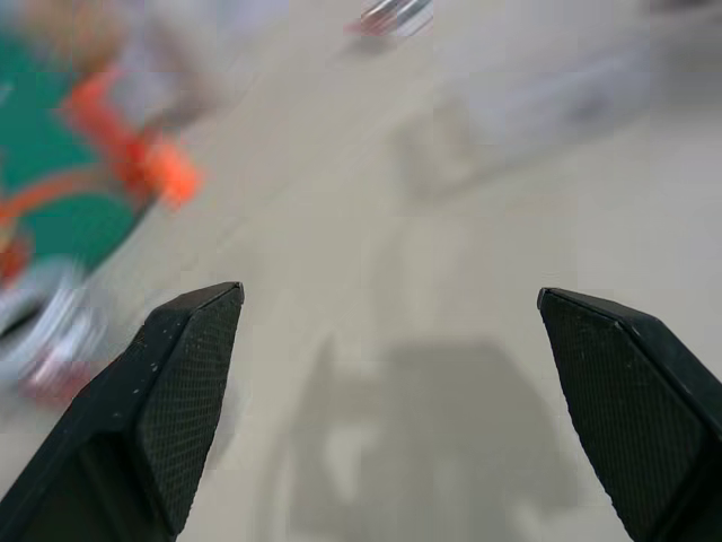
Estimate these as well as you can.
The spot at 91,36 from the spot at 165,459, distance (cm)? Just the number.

43.3

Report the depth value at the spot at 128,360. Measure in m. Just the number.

0.065

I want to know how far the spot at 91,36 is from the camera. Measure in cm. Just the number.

37.4

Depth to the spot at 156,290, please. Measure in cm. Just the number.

35.9

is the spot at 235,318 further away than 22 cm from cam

no

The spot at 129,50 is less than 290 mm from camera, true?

no

